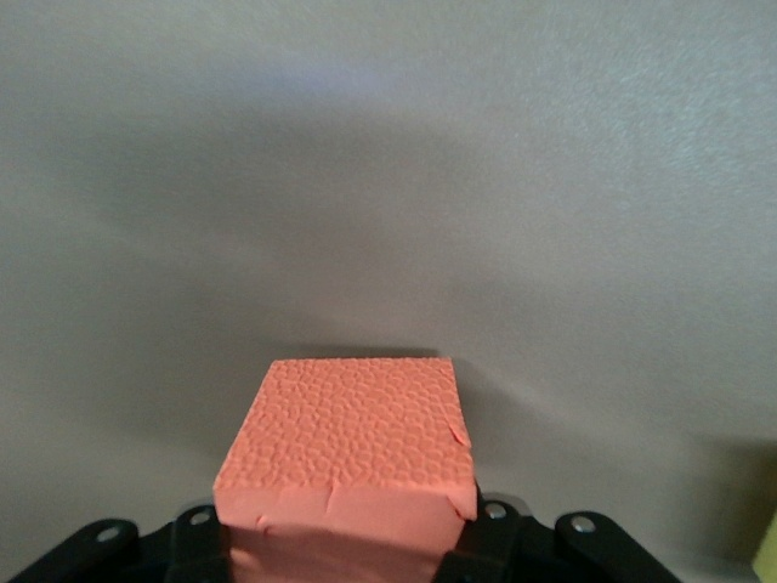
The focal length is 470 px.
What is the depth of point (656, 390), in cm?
15.2
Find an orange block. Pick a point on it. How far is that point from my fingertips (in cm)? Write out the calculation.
Where the fingertips would meet: at (360, 464), depth ≈ 16.4 cm
Orange block: at (344, 485), depth ≈ 10.2 cm
Ahead = object depth - fingertip depth = 10.2 - 16.4 = -6.2 cm
Right of the fingertips ≈ 0.0 cm
Down from the fingertips ≈ -1.8 cm
Straight-line distance = sqrt(ahead^2 + right^2 + down^2) = sqrt((-6.2)^2 + 0.0^2 + (-1.8)^2) = 6.5 cm
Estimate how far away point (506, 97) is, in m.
0.13
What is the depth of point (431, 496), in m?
0.10
